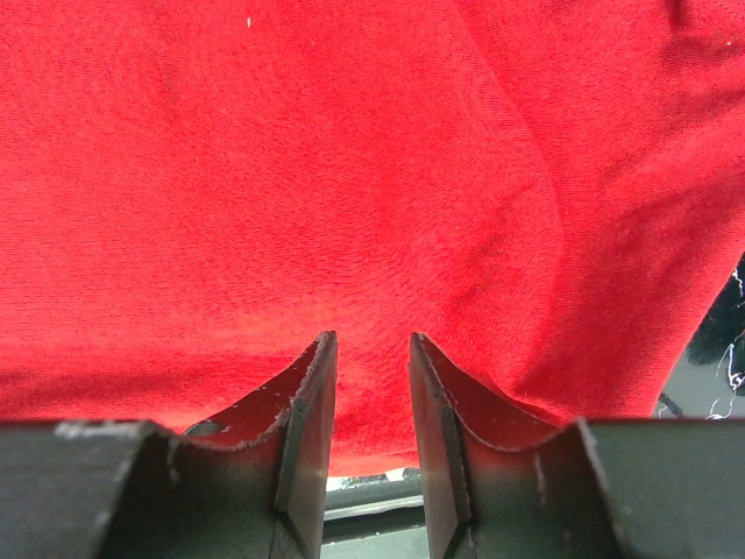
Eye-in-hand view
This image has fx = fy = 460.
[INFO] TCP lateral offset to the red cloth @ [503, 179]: 1.9 in right.
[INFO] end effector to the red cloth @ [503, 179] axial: 2.1 in.
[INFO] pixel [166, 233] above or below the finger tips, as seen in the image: Above.
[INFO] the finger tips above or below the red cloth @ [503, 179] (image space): Below.
